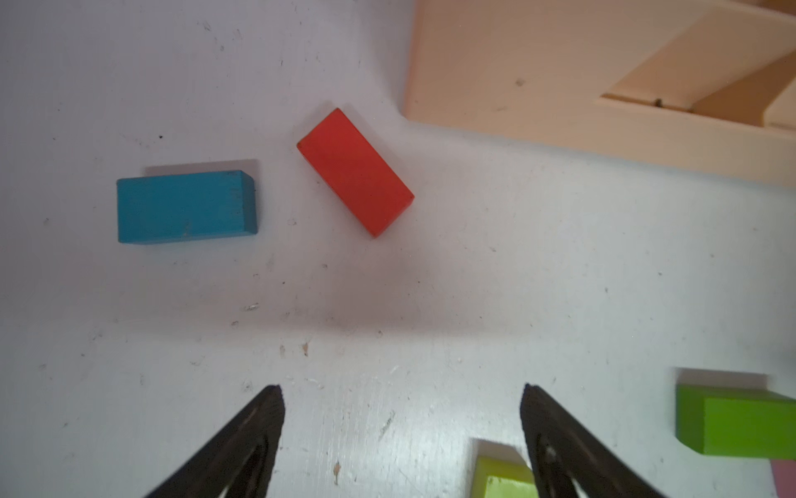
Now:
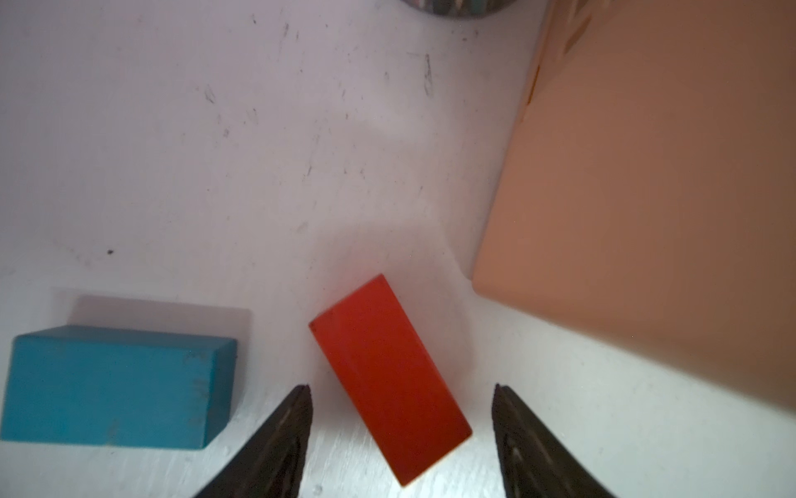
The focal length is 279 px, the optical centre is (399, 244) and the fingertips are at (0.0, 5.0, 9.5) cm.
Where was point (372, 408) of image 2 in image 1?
[344, 186]
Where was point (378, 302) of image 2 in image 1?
[339, 125]
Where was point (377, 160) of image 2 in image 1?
[326, 48]
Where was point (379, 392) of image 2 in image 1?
[348, 177]
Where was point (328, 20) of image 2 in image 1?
out of view
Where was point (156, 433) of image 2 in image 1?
[214, 223]
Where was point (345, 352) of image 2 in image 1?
[322, 154]
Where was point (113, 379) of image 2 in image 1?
[181, 195]
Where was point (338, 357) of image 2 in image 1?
[318, 158]
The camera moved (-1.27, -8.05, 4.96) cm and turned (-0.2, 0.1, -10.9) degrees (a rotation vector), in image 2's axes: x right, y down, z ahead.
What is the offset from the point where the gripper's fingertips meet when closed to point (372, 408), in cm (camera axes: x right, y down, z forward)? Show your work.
In image 1: (344, 186)
Lens distortion: small
Corrected for the turn = (344, 186) rotated by (0.2, -0.1, 10.9) degrees = (356, 176)
Parallax in y = 176 - 408 = -232 px
Pixels from centre = 176 - 244 = -68 px
Depth = (focal length * move down - pixels from centre * move ahead) / parallax = (279 * (-8.05) - (-68) * 4.96) / (-232) = (-2245.95 - (-337.28)) / (-232) = -1908.67 / (-232) = 8.2 cm
Right of the camera ~ -0.8 cm
Down from the camera ~ 4.5 cm
Offset = (right, down, depth) - fingertips = (-0.8, 4.5, 8.2) - (0.0, 5.0, 9.5) = (-0.8, -0.5, -1.3) cm
Between the fingers? maybe
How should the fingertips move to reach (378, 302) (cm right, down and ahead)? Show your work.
In image 1: (339, 125)
Lens distortion: small
Corrected for the turn = (339, 125) rotated by (0.2, -0.1, 10.9) degrees = (362, 115)
Parallax in y = 115 - 302 = -187 px
Pixels from centre = 115 - 244 = -129 px
Depth = (focal length * move down - pixels from centre * move ahead) / parallax = (279 * (-8.05) - (-129) * 4.96) / (-187) = (-2245.95 - (-639.84)) / (-187) = -1606.11 / (-187) = 8.6 cm
Right of the camera = (x - centre x) * depth / focal length = (378 - 399) * 8.6 / 279 = -0.6 cm
Down from the camera = (y - centre y) * depth / focal length = (302 - 244) * 8.6 / 279 = 1.8 cm
Offset = (right, down, depth) - fingertips = (-0.6, 1.8, 8.6) - (0.0, 5.0, 9.5) = (-0.6, -3.2, -0.9) cm
Between the fingers? no
